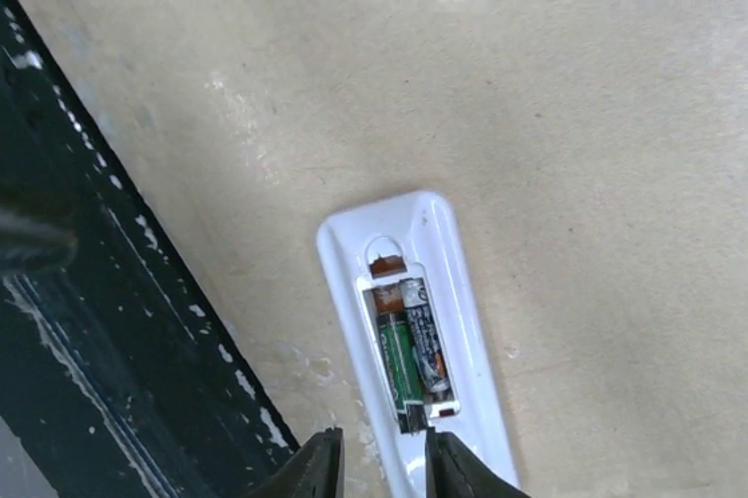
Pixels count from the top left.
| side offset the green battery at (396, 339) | 0.3 centimeters to the right |
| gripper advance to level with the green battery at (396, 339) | 5.4 centimeters |
